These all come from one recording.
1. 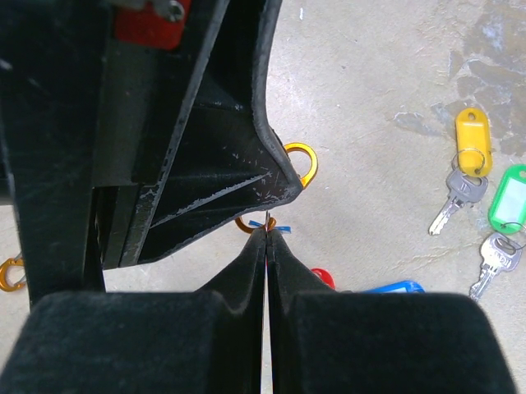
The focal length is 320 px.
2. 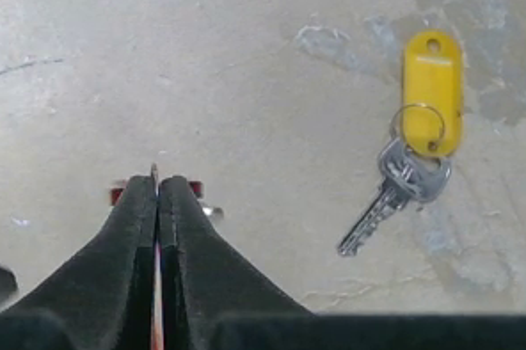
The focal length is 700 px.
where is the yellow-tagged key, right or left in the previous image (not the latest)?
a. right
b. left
a

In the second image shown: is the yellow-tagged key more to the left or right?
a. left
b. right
b

